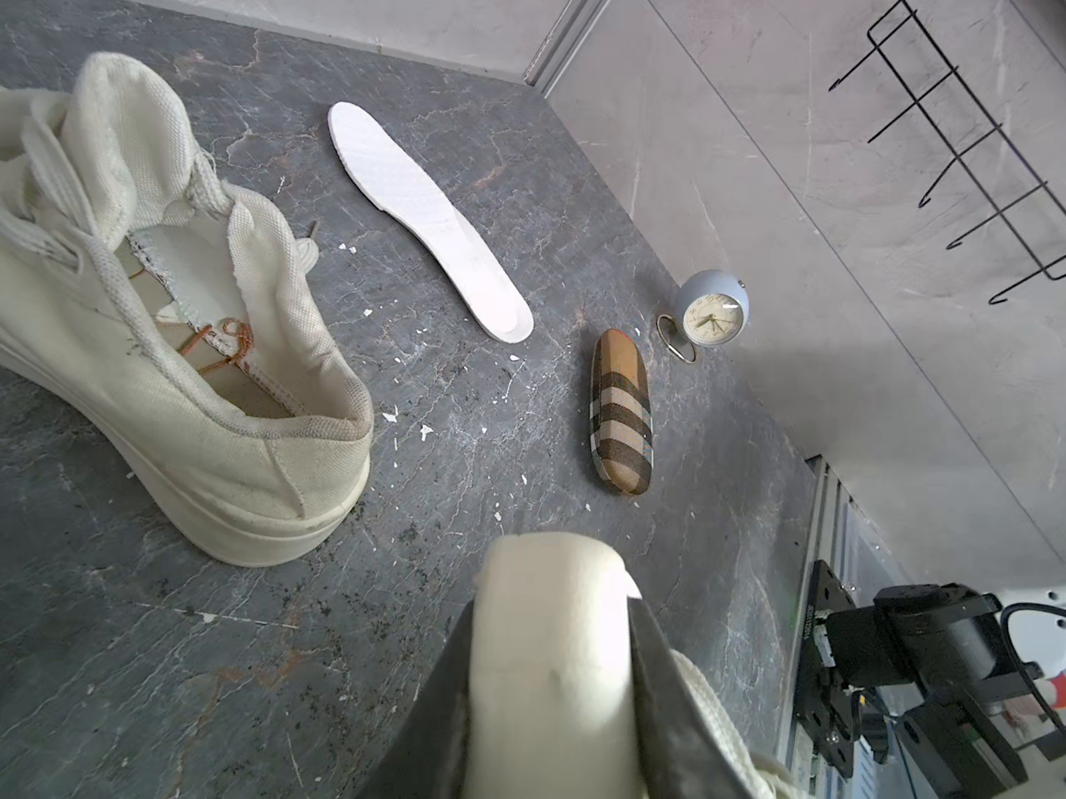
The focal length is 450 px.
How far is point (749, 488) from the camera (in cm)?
53.4
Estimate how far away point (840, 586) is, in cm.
53.6
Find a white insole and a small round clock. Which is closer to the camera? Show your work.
White insole: pixel (394, 182), depth ~ 38.8 cm
Small round clock: pixel (708, 311), depth ~ 54.7 cm
Compare the depths: 38.8 < 54.7
Closer to the camera: white insole
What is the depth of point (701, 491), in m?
0.470
